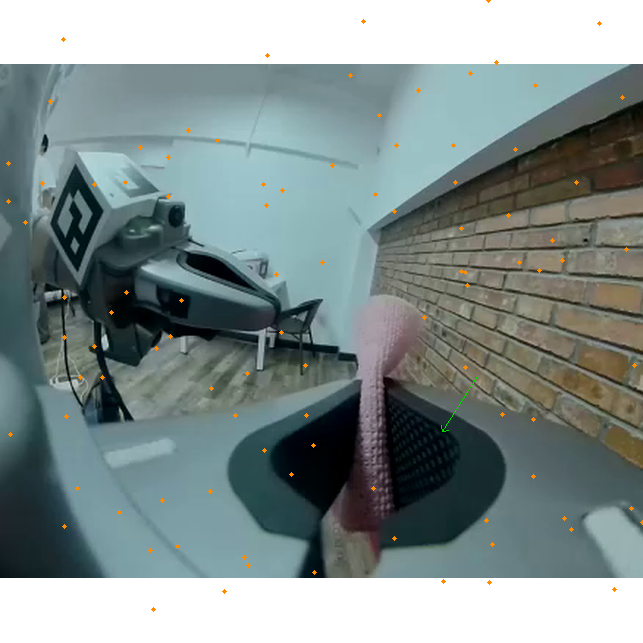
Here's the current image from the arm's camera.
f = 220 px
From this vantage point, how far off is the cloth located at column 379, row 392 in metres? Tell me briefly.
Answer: 0.10 m from the camera.
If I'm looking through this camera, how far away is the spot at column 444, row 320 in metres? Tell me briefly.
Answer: The spot at column 444, row 320 sits about 0.79 m away.
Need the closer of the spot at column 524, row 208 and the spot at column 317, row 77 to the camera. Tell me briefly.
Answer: Pretty sure it's the spot at column 524, row 208.
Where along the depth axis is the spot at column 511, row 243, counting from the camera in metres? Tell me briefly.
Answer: Depth: 0.44 m.
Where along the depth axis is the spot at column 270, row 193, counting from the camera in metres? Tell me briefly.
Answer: 2.16 m or so.
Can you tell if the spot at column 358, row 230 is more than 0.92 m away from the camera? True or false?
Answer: true
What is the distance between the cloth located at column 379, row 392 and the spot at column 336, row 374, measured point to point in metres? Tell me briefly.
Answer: Roughly 2.15 m.
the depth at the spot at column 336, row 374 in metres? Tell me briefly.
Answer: Depth: 2.19 m.
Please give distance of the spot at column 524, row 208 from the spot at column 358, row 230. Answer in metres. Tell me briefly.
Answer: approx 1.97 m
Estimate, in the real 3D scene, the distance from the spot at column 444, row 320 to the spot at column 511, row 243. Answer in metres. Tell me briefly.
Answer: It's about 0.41 m.
